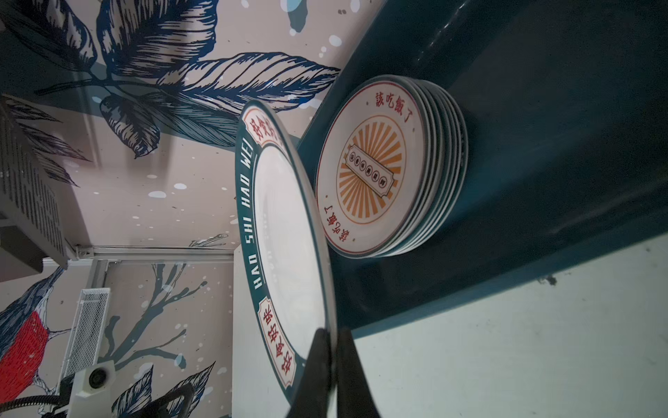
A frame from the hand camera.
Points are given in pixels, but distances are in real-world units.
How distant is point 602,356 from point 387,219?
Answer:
approx. 0.156 meters
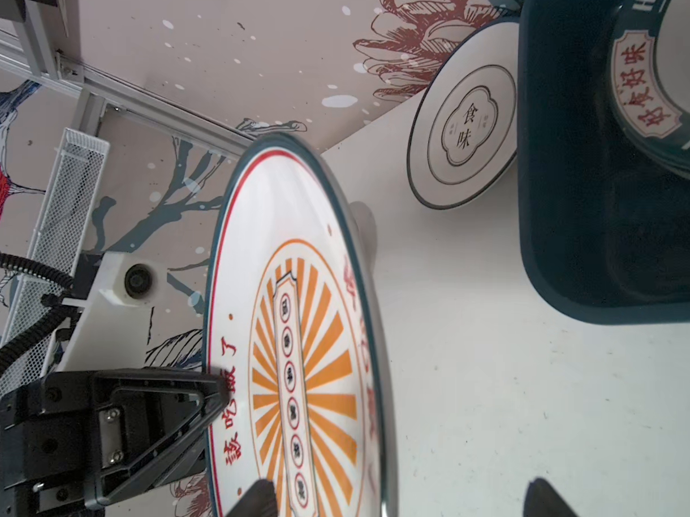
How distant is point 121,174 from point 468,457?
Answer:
approx. 0.711 meters
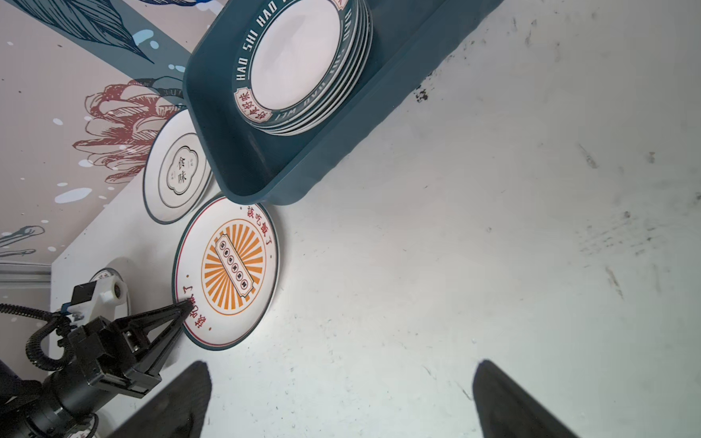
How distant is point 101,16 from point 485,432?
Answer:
approx. 0.519 meters
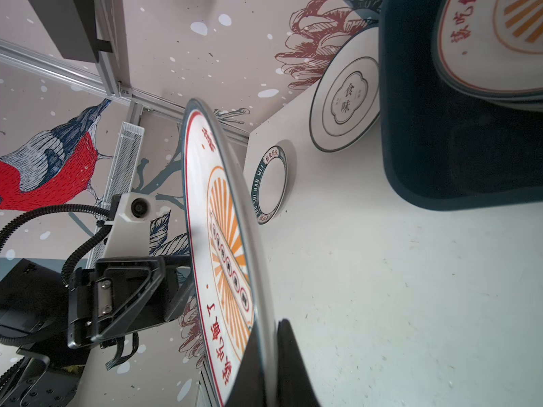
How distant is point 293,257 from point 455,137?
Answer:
approx. 0.297 meters
